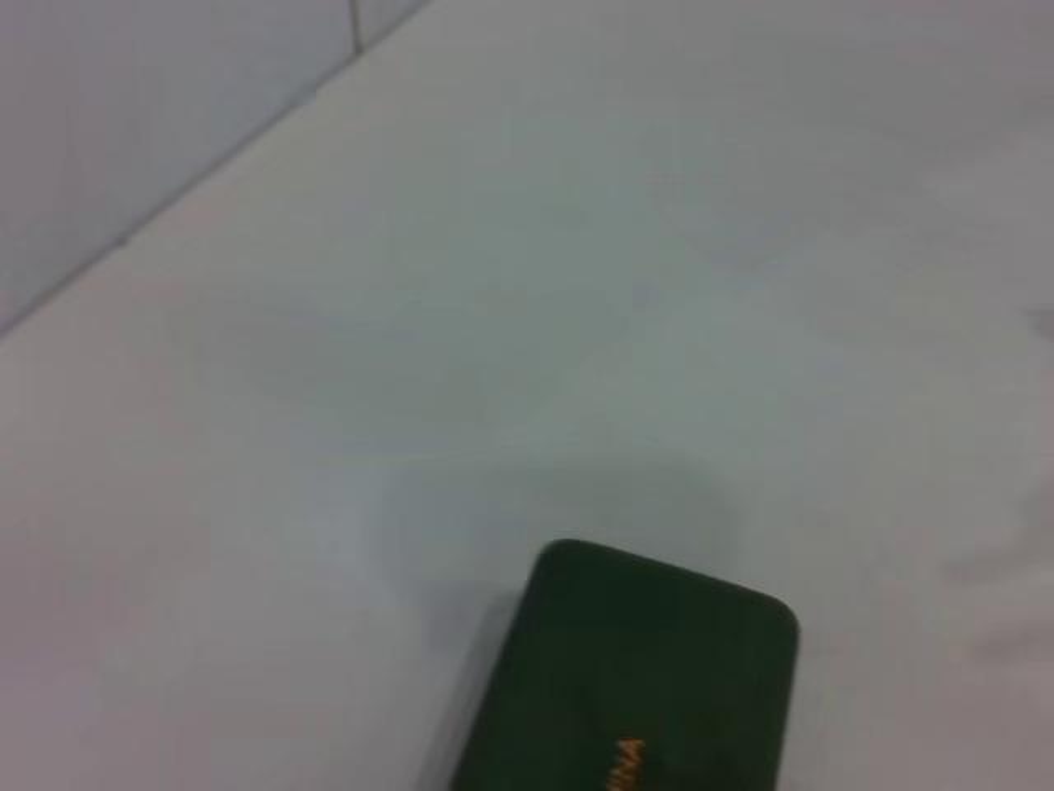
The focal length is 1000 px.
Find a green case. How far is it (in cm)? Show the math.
Position in the image: (643, 679)
Edge pixels: (498, 662), (785, 709)
Size in pixels = sqrt((785 - 498)**2 + (709 - 662)**2) = 291 px
Physical size ~ 6.8 cm
Distance from the camera = focal length * physical size / size in pixels = 1000 * 6.8 / 291 = 23.4 cm
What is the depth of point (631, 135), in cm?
40.2
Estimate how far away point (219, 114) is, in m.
0.367
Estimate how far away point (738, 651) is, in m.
0.242
